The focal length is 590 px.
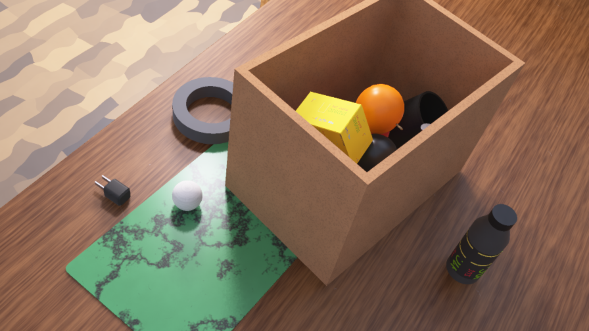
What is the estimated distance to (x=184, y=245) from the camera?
0.75 m

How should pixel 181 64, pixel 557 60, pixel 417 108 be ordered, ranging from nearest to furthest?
pixel 417 108
pixel 557 60
pixel 181 64

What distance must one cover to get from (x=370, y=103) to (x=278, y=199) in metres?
0.16

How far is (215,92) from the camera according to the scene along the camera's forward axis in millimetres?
909

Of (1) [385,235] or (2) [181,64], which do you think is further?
(2) [181,64]

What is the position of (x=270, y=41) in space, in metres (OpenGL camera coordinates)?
(-0.042, 0.215, -1.019)

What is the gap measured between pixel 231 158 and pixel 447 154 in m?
0.28

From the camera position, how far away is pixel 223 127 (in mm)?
850

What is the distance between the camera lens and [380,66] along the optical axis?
89.6 cm

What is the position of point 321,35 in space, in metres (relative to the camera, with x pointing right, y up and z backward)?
(0.032, 0.158, -0.713)

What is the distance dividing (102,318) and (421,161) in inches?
16.18

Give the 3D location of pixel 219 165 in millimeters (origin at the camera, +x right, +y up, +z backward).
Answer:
(-106, 0, -837)

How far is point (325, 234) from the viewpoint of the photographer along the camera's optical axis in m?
0.68

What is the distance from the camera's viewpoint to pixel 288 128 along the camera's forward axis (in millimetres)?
626

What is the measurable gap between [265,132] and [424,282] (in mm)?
298

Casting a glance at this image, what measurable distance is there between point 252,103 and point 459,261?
1.109ft

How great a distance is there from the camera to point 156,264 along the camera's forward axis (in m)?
0.73

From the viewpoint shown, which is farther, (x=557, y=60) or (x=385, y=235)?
(x=557, y=60)

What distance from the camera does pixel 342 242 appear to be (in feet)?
2.17

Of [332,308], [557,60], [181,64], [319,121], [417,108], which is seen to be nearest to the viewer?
[319,121]

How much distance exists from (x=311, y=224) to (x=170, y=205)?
208 mm

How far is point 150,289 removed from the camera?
2.321 feet
